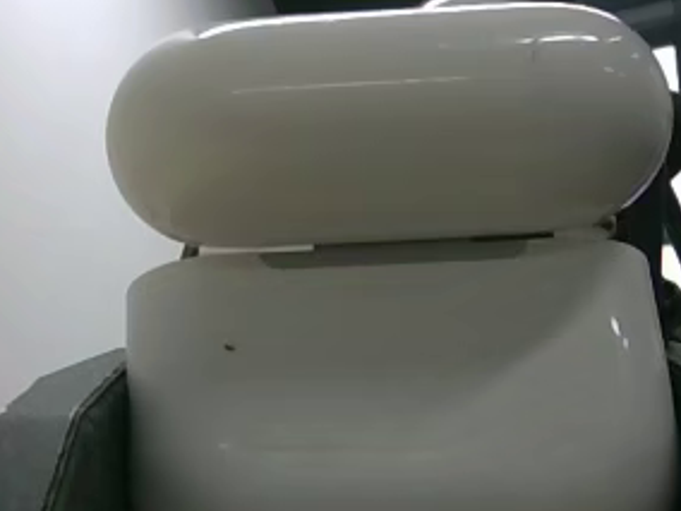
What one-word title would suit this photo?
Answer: Case
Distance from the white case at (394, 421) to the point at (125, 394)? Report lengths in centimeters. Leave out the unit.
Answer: 2.7
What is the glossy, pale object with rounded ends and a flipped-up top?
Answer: It looks like an open earbud charging case.
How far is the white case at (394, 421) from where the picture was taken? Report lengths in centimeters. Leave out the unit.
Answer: 8.8
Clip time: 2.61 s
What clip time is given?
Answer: 2.61 s
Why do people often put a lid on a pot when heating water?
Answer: A lid traps heat and steam, so the water boils sooner.
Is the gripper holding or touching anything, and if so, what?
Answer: It seems to be holding a glossy white case, though the contact isn't clearly visible.
